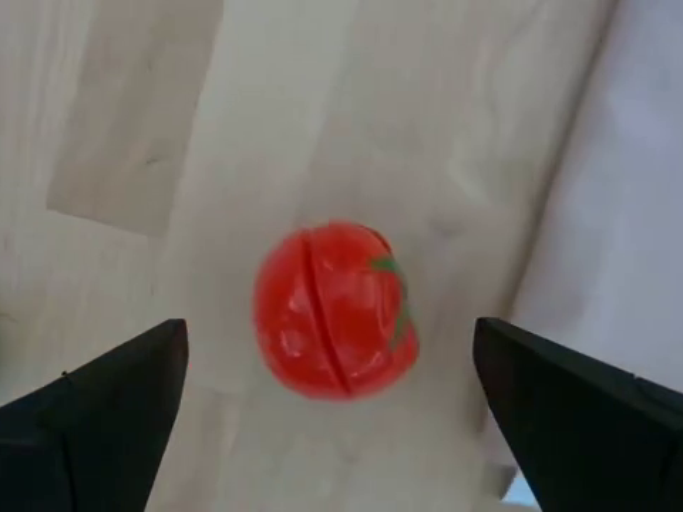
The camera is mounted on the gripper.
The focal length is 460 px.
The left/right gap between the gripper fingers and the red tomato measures 3 mm right.
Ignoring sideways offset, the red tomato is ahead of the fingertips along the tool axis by 12 mm.
